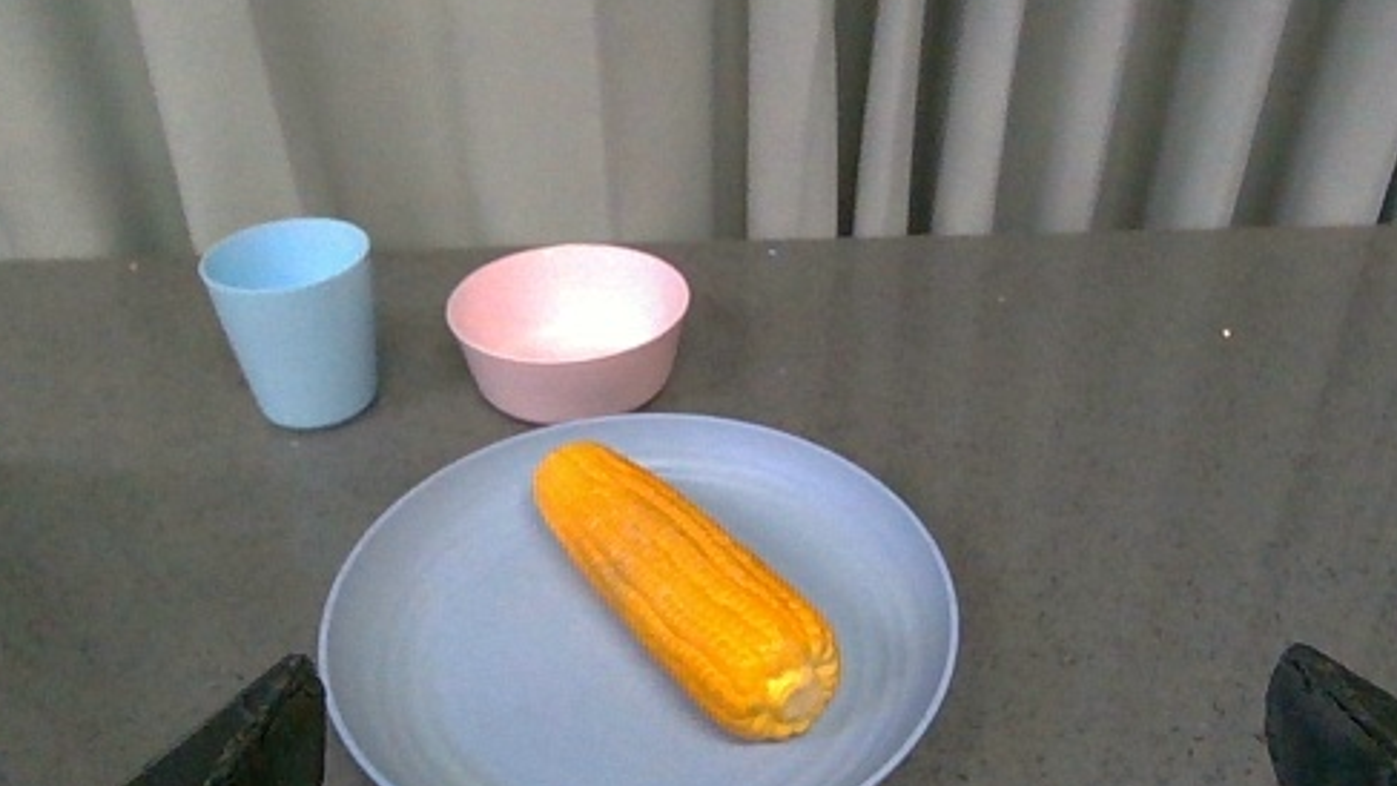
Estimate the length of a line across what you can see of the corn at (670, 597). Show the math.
Actual size ≈ 4.7 cm
Edge pixels: (635, 633), (731, 538)
Size in pixels = √((731 - 635)² + (633 - 538)²) = 135 px
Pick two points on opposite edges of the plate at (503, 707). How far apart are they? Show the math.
Actual size ≈ 21.9 cm
Edge pixels: (319, 645), (956, 645)
Size in pixels = 956 - 319 = 637 px
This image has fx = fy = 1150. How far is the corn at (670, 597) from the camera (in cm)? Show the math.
Distance from the camera = focal length · actual size / size in pixels = 1150 · 4.7 / 135 = 40.0 cm
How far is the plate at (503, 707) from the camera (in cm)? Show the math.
Distance from the camera = focal length · actual size / size in pixels = 1150 · 21.9 / 637 = 39.5 cm
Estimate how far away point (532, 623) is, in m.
0.432
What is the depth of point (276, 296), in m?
0.503
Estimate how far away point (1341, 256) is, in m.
0.713
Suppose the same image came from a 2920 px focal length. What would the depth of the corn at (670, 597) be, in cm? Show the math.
Distance from the camera = focal length · actual size / size in pixels = 2920 · 4.7 / 135 = 101.7 cm
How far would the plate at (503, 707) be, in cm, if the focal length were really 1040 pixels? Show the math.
Distance from the camera = focal length · actual size / size in pixels = 1040 · 21.9 / 637 = 35.8 cm
